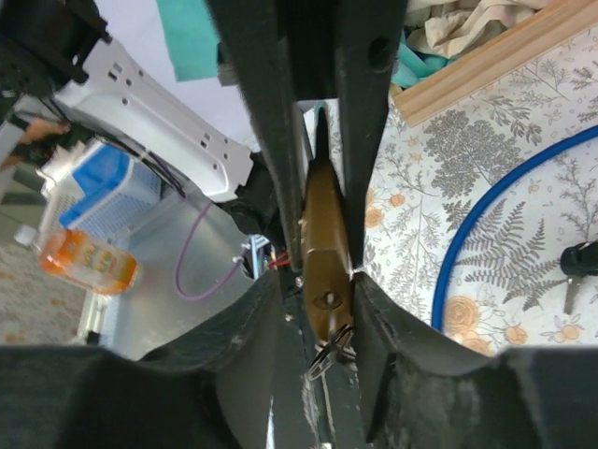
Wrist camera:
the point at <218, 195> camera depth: 47.7 cm
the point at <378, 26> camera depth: 11.4 cm
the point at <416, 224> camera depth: 48.3 cm
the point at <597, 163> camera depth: 39.1 cm
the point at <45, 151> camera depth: 131.2 cm
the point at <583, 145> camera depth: 40.8 cm
